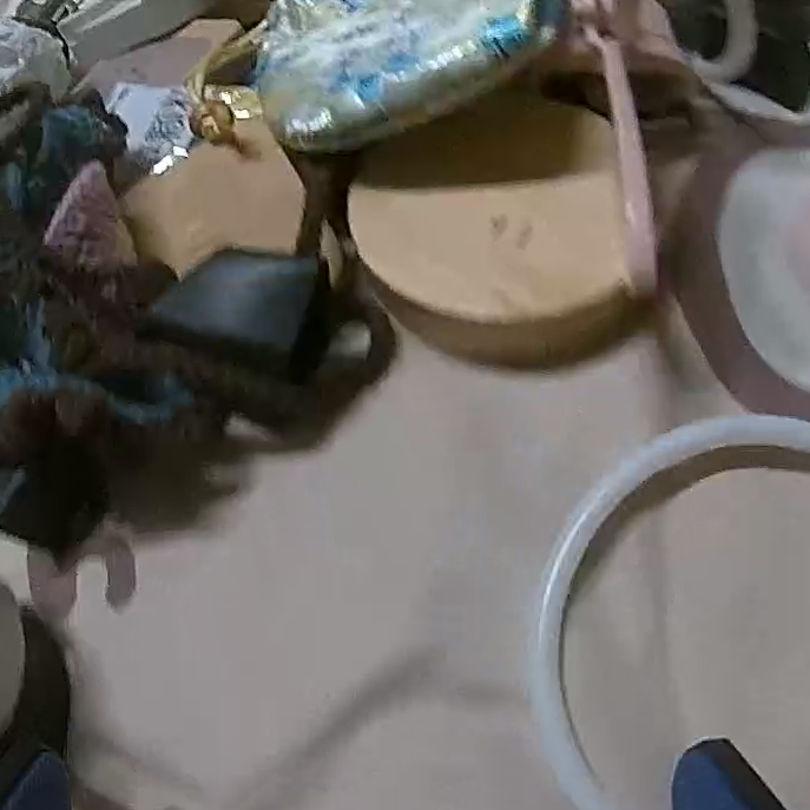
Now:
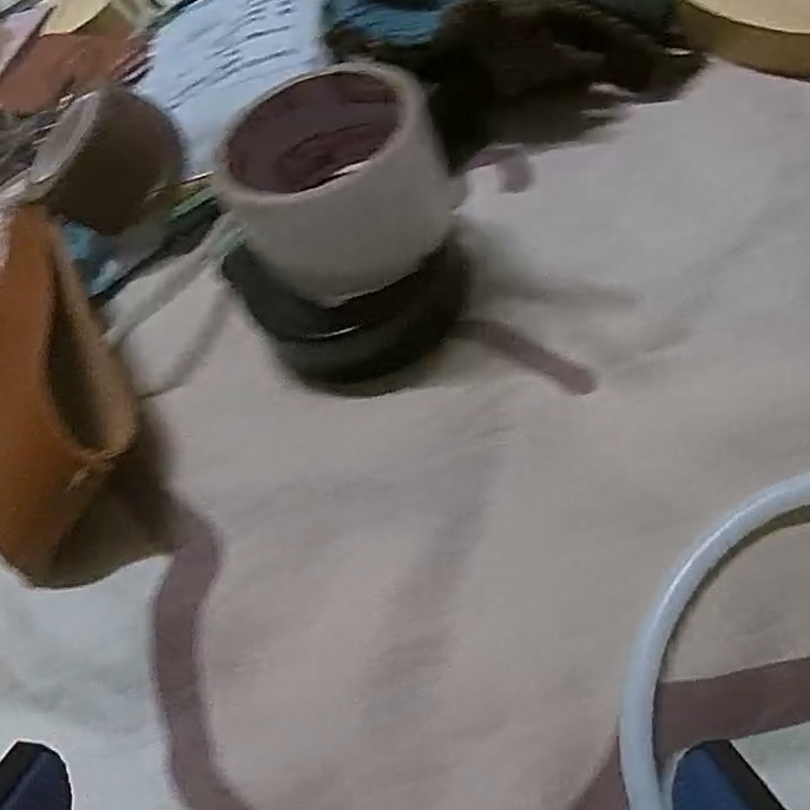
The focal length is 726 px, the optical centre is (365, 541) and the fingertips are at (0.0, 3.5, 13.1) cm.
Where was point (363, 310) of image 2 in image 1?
out of view
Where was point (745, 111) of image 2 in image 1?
[413, 467]
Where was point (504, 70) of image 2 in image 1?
[100, 444]
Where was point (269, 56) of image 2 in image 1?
out of view
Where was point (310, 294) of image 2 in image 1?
out of view
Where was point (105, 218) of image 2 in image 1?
out of view
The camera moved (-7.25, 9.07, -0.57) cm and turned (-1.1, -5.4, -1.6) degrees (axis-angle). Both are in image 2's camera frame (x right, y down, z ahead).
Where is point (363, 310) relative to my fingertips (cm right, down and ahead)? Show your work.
Match in image 1: out of view, so can't triangulate
Depth by eye ≈ 13.7 cm
Right of the camera = (x - centre x) × depth / focal length = (363 - 365) × 13.7 / 726 = 0.0 cm
Down from the camera = (y - centre y) × depth / focal length = (310 - 541) × 13.7 / 726 = -4.4 cm
Offset = (right, down, depth) - fingertips = (0.0, -4.4, 13.7) - (0.0, 3.5, 13.1) = (0.0, -7.9, 0.6) cm
Between the fingers? no
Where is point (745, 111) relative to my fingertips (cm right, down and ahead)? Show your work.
Match in image 1: (413, 467)
Lens distortion: too large to triangulate
Depth by eye ≈ 13.8 cm
Right of the camera ≈ 9.4 cm
Down from the camera ≈ -10.6 cm
Offset = (right, down, depth) - fingertips = (9.4, -10.6, 13.8) - (0.0, 3.5, 13.1) = (9.4, -14.1, 0.7) cm
Between the fingers? no
